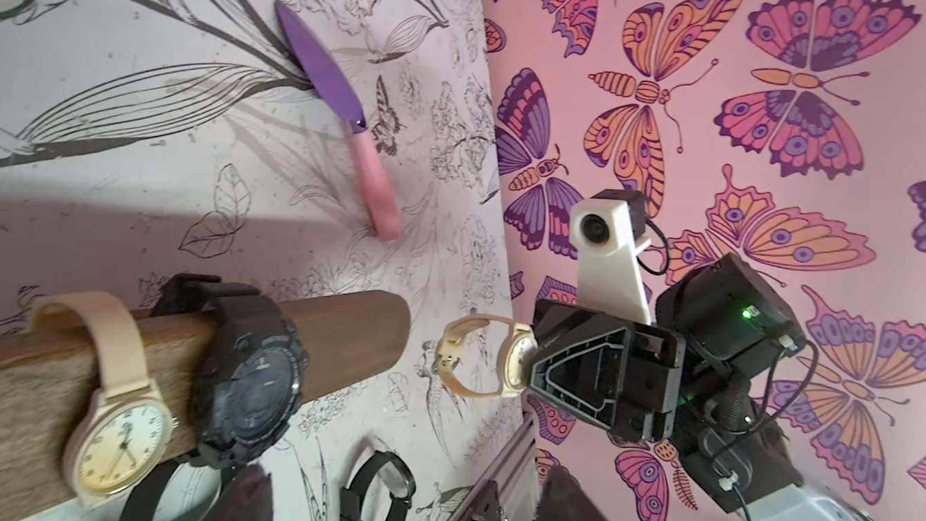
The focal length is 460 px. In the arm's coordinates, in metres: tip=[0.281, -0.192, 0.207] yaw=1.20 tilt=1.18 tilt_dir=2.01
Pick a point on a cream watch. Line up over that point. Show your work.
Cream watch: at (121, 437)
Going straight down, the gripper lands at: (119, 446)
Error right in the picture ≈ 0.000 m
Error up in the picture ≈ 0.002 m
Picture right, in the arm's axes = (cos(yaw), sin(yaw)) = (cos(1.20), sin(1.20)) = (0.362, 0.932)
Picture up, in the arm's axes = (-sin(yaw), cos(yaw)) = (-0.932, 0.362)
Move = error right × picture right + error up × picture up = 0.000 × (0.362, 0.932) + 0.002 × (-0.932, 0.362) = (-0.002, 0.001) m
Target = tip + move = (0.281, -0.192) + (-0.002, 0.001) = (0.279, -0.191) m
Length of the move = √((-0.002)² + 0.001²) = 0.002 m
Lined up before the move (within 0.02 m)? 0.002 < 0.02, so yes
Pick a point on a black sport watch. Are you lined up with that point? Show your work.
Black sport watch: at (245, 403)
Going straight down, the gripper lands at: (119, 446)
Error right in the picture ≈ 0.041 m
Error up in the picture ≈ 0.010 m
Picture right, in the arm's axes = (cos(yaw), sin(yaw)) = (cos(1.20), sin(1.20)) = (0.362, 0.932)
Picture up, in the arm's axes = (-sin(yaw), cos(yaw)) = (-0.932, 0.362)
Move = error right × picture right + error up × picture up = 0.041 × (0.362, 0.932) + 0.010 × (-0.932, 0.362) = (0.006, 0.042) m
Target = tip + move = (0.281, -0.192) + (0.006, 0.042) = (0.287, -0.150) m
Length of the move = √(0.006² + 0.042²) = 0.042 m
Lined up (within 0.02 m)? 0.042 ≥ 0.02, so no
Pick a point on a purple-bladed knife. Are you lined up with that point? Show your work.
Purple-bladed knife: at (331, 86)
Going straight down, the gripper lands at: (119, 446)
Error right in the picture ≈ 0.162 m
Error up in the picture ≈ 0.227 m
Picture right, in the arm's axes = (cos(yaw), sin(yaw)) = (cos(1.20), sin(1.20)) = (0.362, 0.932)
Picture up, in the arm's axes = (-sin(yaw), cos(yaw)) = (-0.932, 0.362)
Move = error right × picture right + error up × picture up = 0.162 × (0.362, 0.932) + 0.227 × (-0.932, 0.362) = (-0.153, 0.233) m
Target = tip + move = (0.281, -0.192) + (-0.153, 0.233) = (0.128, 0.041) m
Length of the move = √((-0.153)² + 0.233²) = 0.279 m
Lined up (within 0.02 m)? 0.279 ≥ 0.02, so no
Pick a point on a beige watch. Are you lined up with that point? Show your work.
Beige watch: at (519, 346)
Going straight down, the gripper lands at: (119, 446)
Error right in the picture ≈ 0.181 m
Error up in the picture ≈ 0.033 m
Picture right, in the arm's axes = (cos(yaw), sin(yaw)) = (cos(1.20), sin(1.20)) = (0.362, 0.932)
Picture up, in the arm's axes = (-sin(yaw), cos(yaw)) = (-0.932, 0.362)
Move = error right × picture right + error up × picture up = 0.181 × (0.362, 0.932) + 0.033 × (-0.932, 0.362) = (0.035, 0.181) m
Target = tip + move = (0.281, -0.192) + (0.035, 0.181) = (0.316, -0.011) m
Length of the move = √(0.035² + 0.181²) = 0.184 m
Lined up (within 0.02 m)? 0.184 ≥ 0.02, so no
